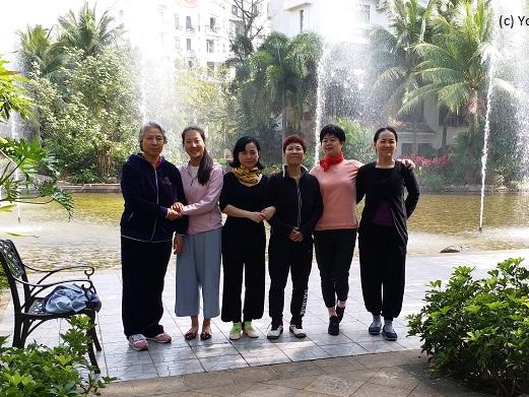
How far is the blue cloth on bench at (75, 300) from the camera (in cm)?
399.8
